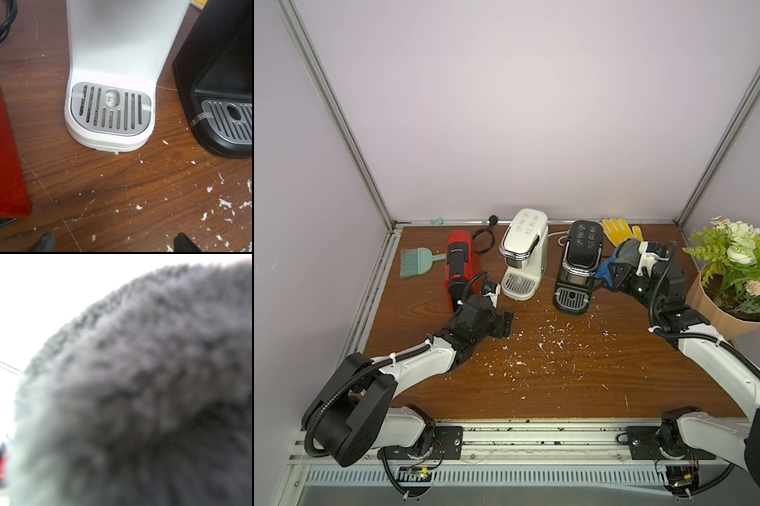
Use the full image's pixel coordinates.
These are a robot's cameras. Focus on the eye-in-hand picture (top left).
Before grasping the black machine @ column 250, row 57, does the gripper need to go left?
nope
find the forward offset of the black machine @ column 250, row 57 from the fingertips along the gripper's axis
6.1 inches
